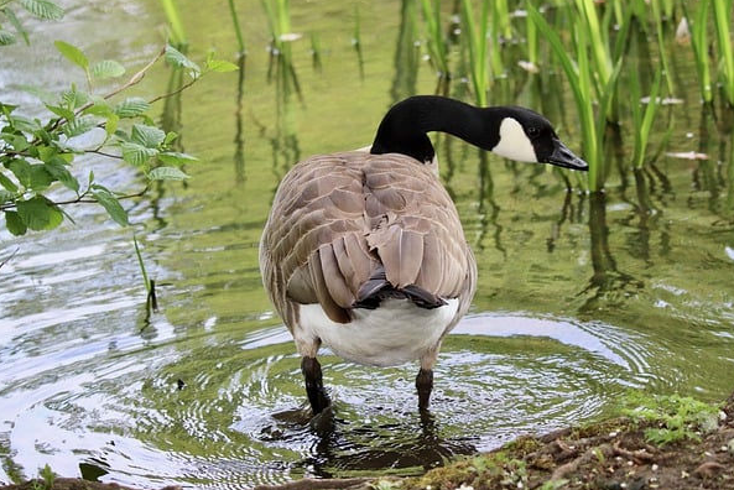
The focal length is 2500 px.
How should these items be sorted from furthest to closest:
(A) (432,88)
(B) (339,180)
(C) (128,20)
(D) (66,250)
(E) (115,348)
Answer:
(C) (128,20) → (A) (432,88) → (D) (66,250) → (E) (115,348) → (B) (339,180)

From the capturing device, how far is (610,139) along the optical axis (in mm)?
18154

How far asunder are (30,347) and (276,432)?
2.33 metres

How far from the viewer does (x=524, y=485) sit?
297 inches

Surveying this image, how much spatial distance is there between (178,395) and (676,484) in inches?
188

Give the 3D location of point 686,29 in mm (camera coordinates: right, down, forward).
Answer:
(2862, -1936, 22372)

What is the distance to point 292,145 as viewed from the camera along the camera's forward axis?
18.8 m

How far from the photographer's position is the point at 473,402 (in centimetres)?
1128

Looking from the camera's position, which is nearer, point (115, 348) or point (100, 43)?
point (115, 348)

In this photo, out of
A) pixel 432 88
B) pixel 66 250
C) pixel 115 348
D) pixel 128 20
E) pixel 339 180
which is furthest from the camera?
pixel 128 20

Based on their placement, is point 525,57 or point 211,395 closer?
point 211,395

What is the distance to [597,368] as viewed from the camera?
1172cm

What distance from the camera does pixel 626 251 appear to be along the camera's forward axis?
1458cm

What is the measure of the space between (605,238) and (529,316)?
2193mm

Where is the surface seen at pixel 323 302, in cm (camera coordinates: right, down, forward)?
(-16, 22, 936)

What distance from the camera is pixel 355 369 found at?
40.3ft

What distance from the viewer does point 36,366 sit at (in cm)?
1239

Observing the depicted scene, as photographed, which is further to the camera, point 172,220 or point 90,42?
point 90,42

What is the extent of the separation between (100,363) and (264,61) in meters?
11.6

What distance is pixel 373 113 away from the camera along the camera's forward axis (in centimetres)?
1983

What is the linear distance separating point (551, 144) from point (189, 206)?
14.5 feet

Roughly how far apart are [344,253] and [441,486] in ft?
5.73

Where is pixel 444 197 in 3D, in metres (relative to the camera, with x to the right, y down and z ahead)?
(0.34, -0.21, 10.98)
